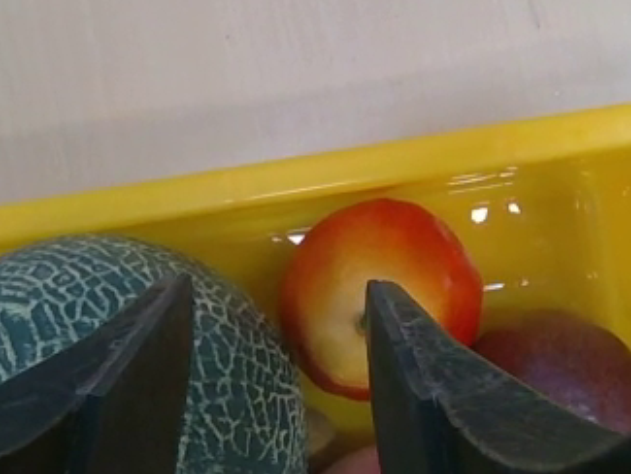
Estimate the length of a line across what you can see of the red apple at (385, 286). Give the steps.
True span ≈ 5.8 cm
Opposite edges: (288, 339), (461, 246)
Span in pixels = √((461 − 288)² + (339 − 246)²) = 196 px
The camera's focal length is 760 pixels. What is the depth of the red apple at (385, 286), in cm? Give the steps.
Depth = focal length × true span / span in pixels = 760 × 5.8 / 196 = 22.5 cm
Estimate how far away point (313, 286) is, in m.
0.198
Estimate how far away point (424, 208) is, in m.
0.234
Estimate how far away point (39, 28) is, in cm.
28.1
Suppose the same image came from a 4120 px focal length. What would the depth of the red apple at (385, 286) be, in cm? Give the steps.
Depth = focal length × true span / span in pixels = 4120 × 5.8 / 196 = 121.9 cm
